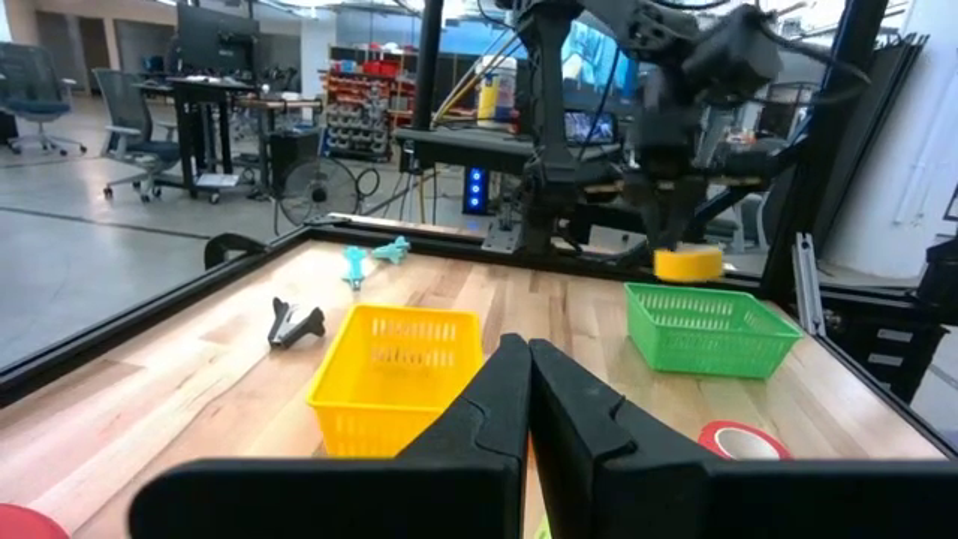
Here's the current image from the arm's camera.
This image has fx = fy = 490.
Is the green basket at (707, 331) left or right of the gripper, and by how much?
Around 212 mm to the right.
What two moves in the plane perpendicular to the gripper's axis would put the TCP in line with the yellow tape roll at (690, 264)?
Go 180 mm to the right and 88 mm down.
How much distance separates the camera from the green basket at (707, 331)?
I'd say 482 mm.
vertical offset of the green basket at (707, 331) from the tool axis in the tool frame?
For the arm to point straight at the green basket at (707, 331), its up/down shift in the gripper's frame is 163 mm down.
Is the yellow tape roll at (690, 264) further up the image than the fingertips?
Yes.
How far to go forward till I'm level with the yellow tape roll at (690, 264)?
About 325 mm, forward only.
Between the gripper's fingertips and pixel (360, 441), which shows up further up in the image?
The gripper's fingertips are further up in the image.
